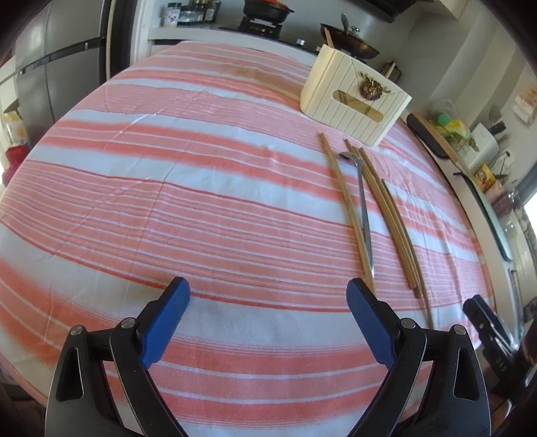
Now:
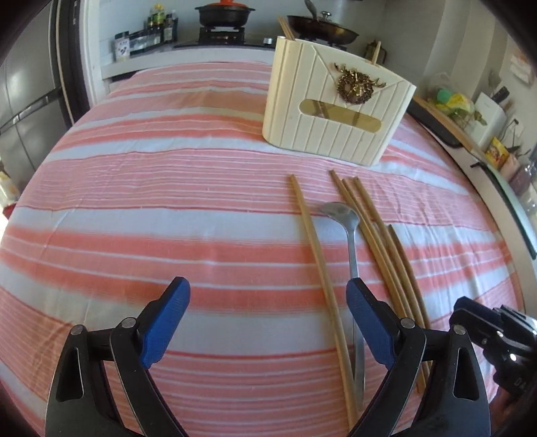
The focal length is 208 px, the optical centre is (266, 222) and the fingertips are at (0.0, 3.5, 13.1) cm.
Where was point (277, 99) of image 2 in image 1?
[319, 84]
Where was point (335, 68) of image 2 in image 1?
[360, 75]
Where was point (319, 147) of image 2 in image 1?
[339, 124]
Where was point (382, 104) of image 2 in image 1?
[386, 104]
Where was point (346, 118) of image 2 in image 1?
[361, 108]
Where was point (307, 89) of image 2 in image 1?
[340, 83]
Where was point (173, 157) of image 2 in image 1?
[240, 103]
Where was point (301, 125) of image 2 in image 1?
[330, 106]
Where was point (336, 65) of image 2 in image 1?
[362, 73]
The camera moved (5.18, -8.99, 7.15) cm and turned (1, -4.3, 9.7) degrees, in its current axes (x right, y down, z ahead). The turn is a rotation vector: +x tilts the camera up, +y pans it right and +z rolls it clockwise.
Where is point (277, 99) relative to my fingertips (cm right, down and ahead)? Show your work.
In image 1: (319, 84)
Lens distortion: too large to triangulate
Depth ≈ 18.8 cm
Right of the camera ≈ 1.1 cm
Down from the camera ≈ -12.7 cm
Offset = (right, down, depth) − fingertips = (1.1, -12.7, 18.8) − (0.0, 3.5, 13.1) = (1.1, -16.2, 5.7) cm
Between the fingers? no
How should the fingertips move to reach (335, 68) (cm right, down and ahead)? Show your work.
In image 1: (360, 75)
Lens distortion: too large to triangulate
Depth ≈ 14.7 cm
Right of the camera ≈ 6.4 cm
Down from the camera ≈ -14.4 cm
Offset = (right, down, depth) − fingertips = (6.4, -14.4, 14.7) − (0.0, 3.5, 13.1) = (6.4, -17.9, 1.6) cm
Between the fingers? no
